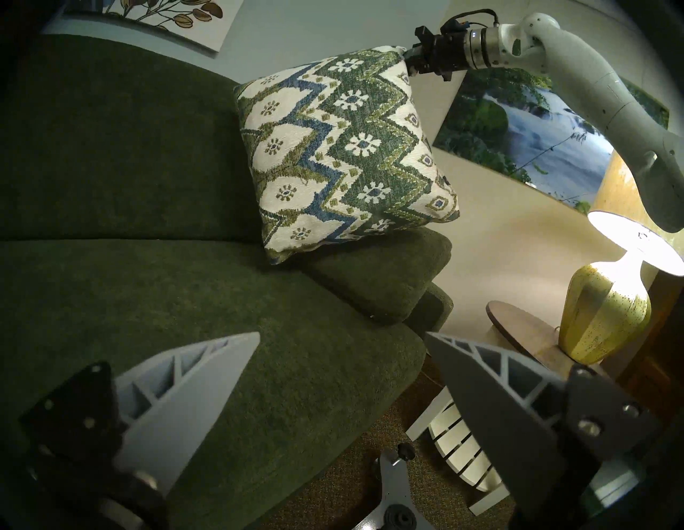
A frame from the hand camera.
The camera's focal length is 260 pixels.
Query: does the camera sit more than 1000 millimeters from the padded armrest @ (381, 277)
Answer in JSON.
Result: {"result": false}
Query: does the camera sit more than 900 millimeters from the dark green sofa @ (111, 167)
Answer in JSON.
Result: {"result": false}
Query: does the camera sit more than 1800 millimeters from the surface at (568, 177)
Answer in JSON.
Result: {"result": false}
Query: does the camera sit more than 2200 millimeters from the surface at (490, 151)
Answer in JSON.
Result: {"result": false}
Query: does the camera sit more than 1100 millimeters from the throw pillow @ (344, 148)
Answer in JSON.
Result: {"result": false}
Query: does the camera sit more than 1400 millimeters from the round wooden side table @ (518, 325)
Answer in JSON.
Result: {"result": false}
